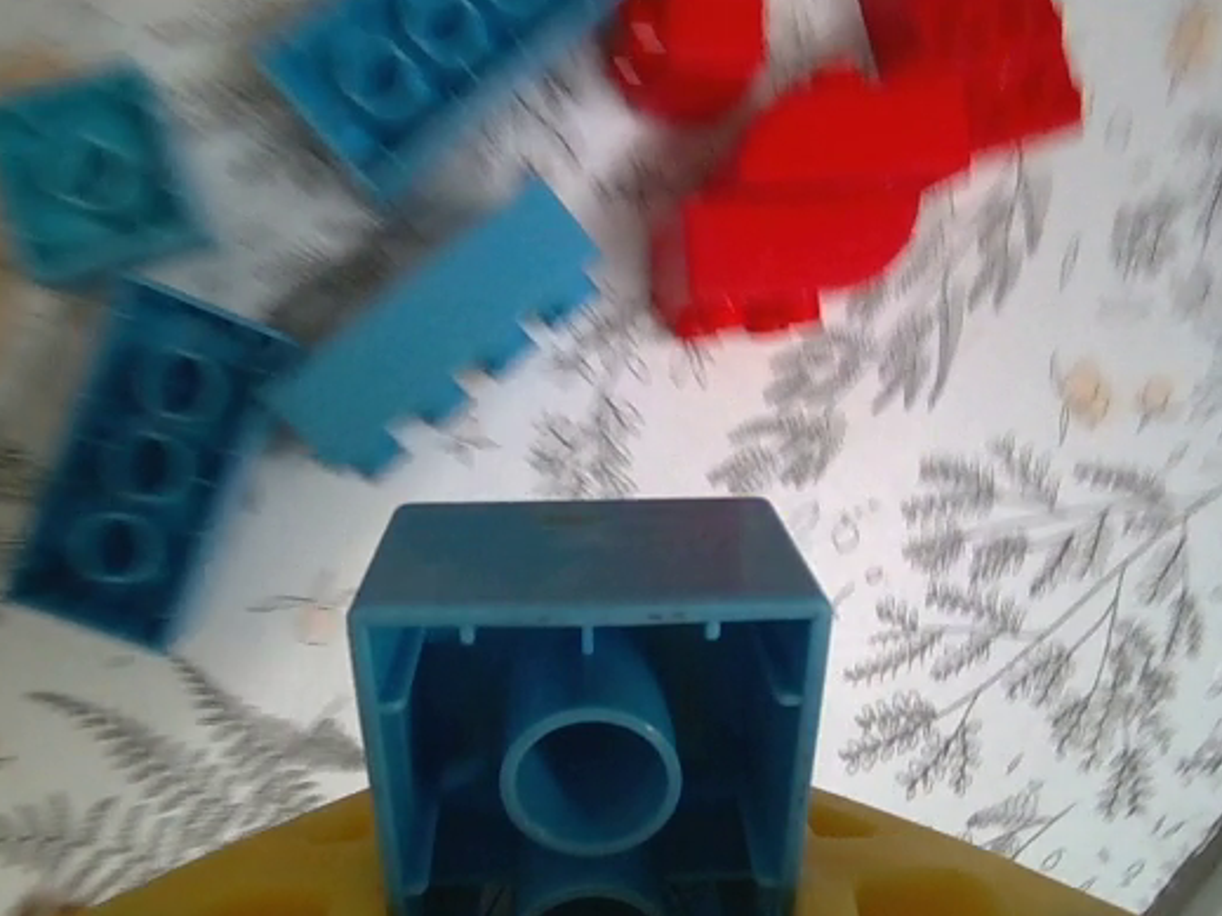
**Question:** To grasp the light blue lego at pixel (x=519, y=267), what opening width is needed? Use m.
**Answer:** 0.019

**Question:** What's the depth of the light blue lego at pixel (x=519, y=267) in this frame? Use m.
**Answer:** 0.166

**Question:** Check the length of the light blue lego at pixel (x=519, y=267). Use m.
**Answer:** 0.063

